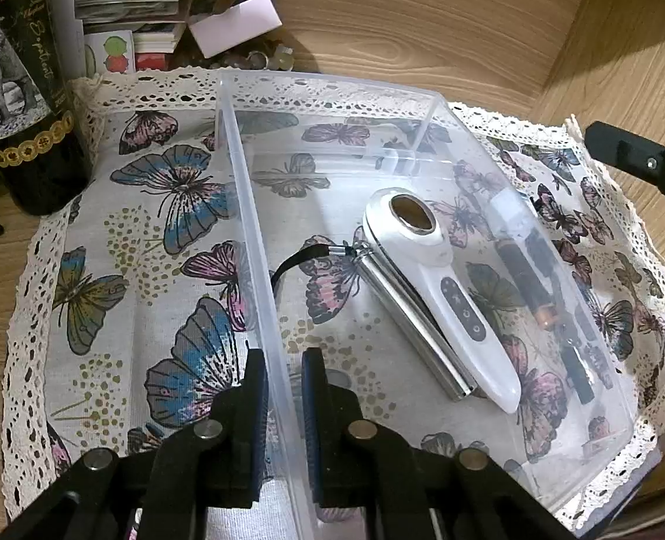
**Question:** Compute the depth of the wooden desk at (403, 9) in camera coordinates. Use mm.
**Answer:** 325 millimetres

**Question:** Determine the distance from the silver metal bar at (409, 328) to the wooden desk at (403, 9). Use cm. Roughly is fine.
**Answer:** 35 centimetres

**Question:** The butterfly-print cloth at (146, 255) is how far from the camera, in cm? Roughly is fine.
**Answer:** 19 centimetres

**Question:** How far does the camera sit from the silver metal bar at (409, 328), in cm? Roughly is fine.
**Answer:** 19 centimetres

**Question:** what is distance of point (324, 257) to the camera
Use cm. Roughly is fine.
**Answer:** 22 centimetres

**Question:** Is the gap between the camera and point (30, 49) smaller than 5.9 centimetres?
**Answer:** no

